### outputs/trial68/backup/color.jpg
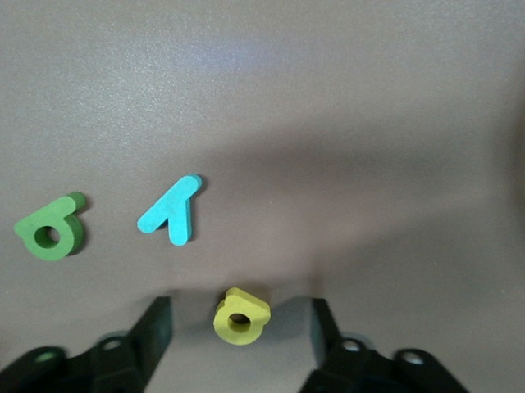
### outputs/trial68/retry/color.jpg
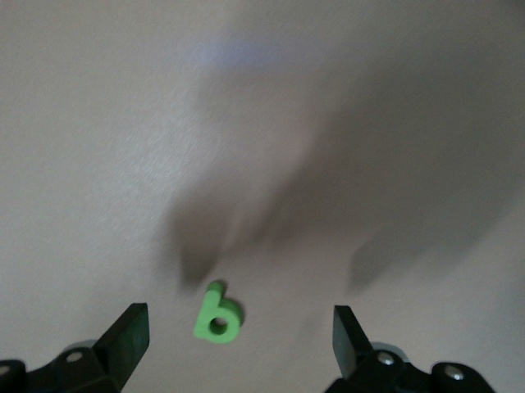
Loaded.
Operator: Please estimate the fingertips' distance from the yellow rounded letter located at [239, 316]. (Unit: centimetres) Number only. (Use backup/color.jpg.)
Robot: 0.3
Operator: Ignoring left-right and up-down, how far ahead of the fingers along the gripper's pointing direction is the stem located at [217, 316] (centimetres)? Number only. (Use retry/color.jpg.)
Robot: 0.8
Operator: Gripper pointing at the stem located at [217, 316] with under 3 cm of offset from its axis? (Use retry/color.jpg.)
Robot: Yes.
